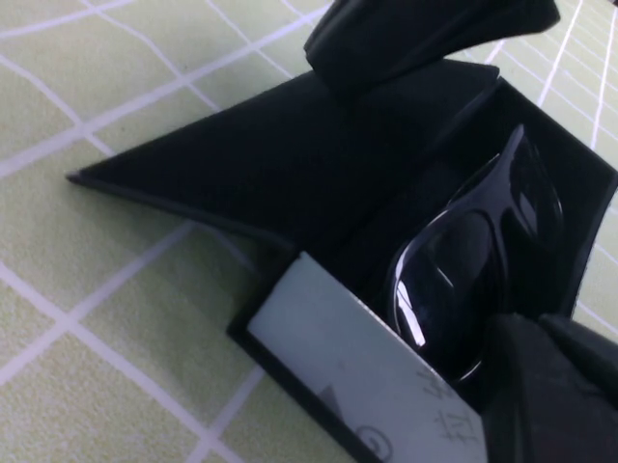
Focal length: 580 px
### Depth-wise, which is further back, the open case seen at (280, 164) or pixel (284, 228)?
My answer is the open case seen at (280, 164).

